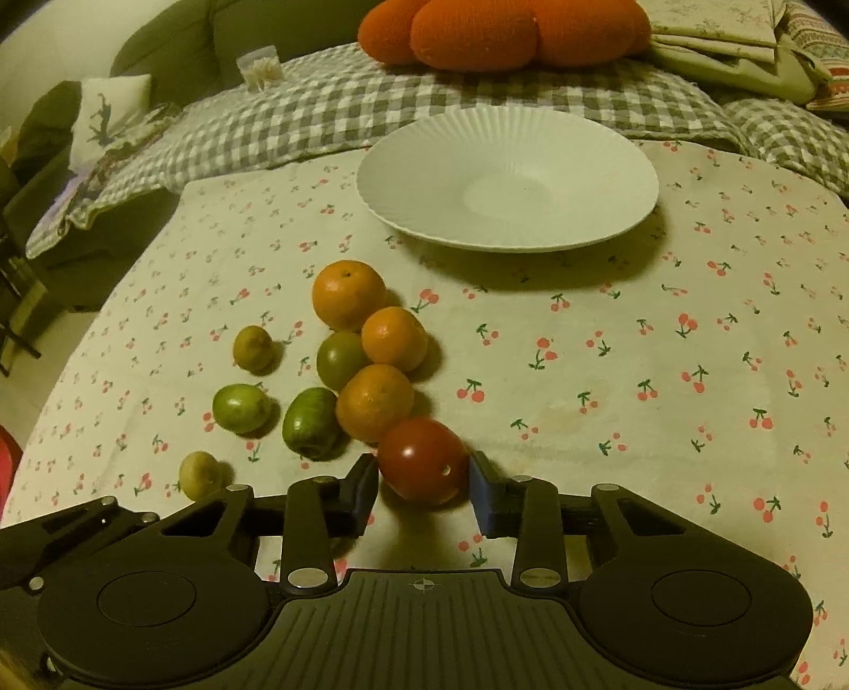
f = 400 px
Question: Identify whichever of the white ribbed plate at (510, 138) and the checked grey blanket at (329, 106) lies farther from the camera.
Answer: the checked grey blanket

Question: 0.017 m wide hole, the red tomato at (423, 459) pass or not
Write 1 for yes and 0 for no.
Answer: 0

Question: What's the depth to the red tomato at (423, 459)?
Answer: 14.3 cm

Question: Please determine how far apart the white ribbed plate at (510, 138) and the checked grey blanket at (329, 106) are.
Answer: 21.5 cm

